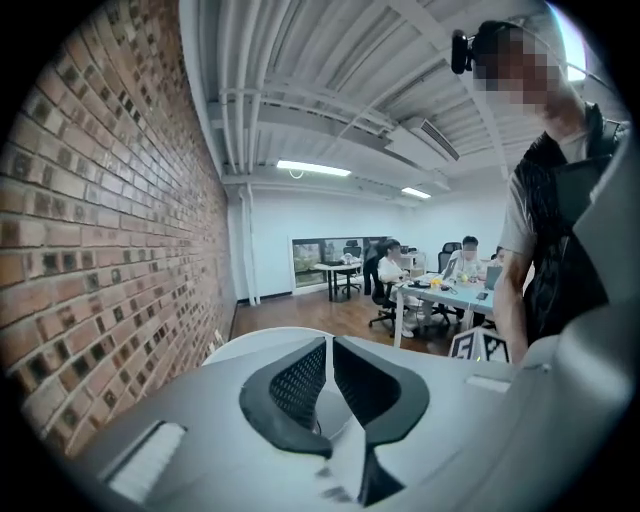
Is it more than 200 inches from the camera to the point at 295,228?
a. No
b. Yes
a. No
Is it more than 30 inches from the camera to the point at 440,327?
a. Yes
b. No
a. Yes
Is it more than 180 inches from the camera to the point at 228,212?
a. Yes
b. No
b. No
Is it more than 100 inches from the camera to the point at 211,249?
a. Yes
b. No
b. No
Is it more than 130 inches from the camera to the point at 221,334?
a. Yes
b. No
b. No
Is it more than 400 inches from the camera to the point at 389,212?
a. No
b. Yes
a. No
